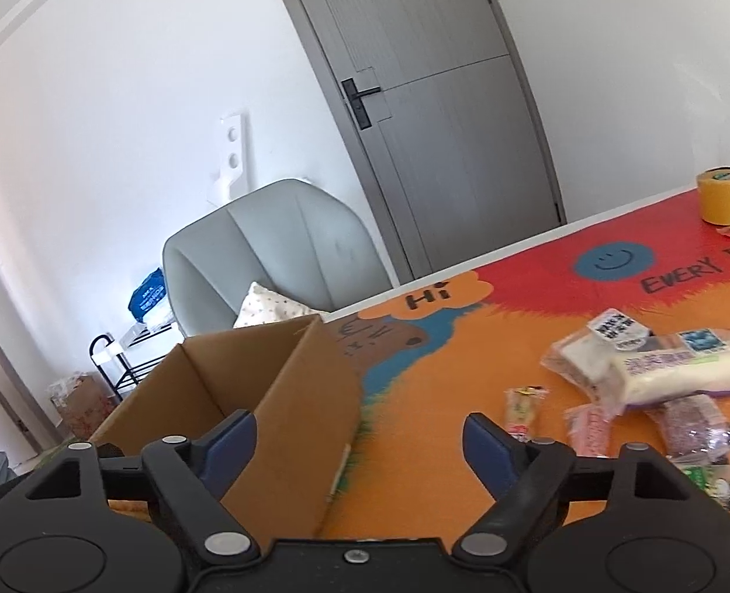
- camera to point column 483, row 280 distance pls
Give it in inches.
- That's 19.1 inches.
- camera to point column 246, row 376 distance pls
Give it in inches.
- That's 13.9 inches.
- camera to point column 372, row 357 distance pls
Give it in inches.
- That's 16.9 inches.
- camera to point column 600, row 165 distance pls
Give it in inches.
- That's 52.9 inches.
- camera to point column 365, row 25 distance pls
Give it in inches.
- That's 62.1 inches.
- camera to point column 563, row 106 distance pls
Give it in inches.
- That's 56.4 inches.
